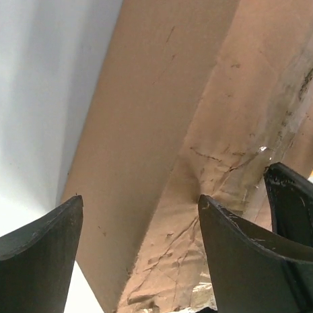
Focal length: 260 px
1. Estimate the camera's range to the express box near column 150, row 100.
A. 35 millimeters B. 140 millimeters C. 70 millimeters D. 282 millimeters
B
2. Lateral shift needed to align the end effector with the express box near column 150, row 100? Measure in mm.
8 millimeters right
